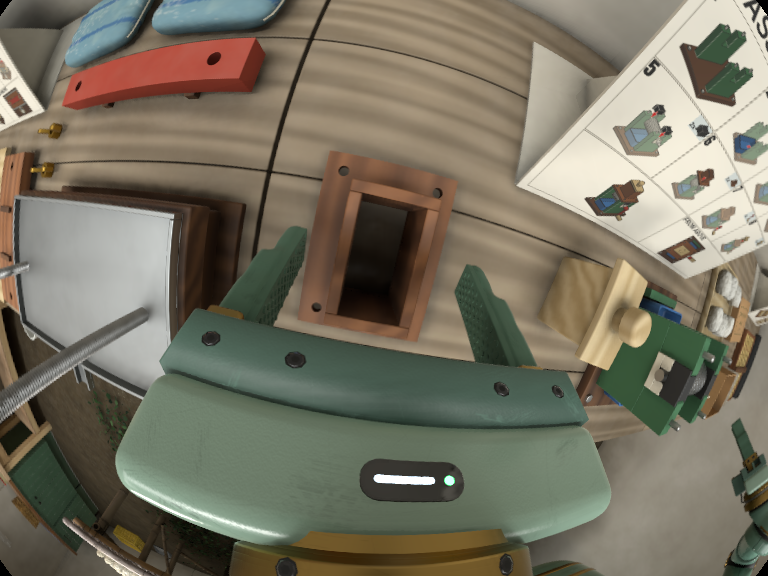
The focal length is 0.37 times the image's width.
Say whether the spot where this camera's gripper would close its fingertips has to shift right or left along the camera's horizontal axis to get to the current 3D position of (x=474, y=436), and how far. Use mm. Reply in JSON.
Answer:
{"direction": "right", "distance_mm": 18}

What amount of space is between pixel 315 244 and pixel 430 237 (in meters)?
0.110

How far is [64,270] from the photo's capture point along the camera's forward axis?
143 millimetres

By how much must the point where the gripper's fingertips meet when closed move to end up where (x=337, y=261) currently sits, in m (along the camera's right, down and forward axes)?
(-0.030, -0.002, 0.024)

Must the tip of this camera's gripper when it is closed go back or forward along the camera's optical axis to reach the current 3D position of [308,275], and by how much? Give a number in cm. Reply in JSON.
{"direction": "forward", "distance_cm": 9.4}

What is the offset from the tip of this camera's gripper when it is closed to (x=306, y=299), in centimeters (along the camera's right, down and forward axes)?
(-7.1, 2.5, 9.9)

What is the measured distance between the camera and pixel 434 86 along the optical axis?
8.70 inches

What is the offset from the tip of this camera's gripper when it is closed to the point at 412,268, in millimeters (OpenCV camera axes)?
(18, 2, 31)

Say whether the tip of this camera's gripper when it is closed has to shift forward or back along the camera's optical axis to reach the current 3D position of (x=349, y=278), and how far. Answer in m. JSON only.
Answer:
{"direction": "forward", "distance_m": 0.108}

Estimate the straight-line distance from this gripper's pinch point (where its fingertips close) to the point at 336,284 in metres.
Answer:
0.043

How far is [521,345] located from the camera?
102mm

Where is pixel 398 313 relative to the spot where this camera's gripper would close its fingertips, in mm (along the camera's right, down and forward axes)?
(9, 32, 47)

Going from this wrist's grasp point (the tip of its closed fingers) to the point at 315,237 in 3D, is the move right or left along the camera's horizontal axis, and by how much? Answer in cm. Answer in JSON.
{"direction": "left", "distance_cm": 6.0}

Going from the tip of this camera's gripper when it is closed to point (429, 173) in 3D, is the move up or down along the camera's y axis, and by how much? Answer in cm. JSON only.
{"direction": "up", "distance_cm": 8.6}

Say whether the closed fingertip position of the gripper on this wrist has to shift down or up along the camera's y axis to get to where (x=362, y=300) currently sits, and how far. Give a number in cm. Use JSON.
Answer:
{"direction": "down", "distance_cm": 2.5}

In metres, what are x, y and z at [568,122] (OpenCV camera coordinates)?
(0.207, -0.185, 0.233)

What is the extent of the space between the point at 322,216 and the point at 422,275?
10.8 centimetres

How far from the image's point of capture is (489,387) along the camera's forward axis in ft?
0.211

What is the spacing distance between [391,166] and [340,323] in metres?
0.140

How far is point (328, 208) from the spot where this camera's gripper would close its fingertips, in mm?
109
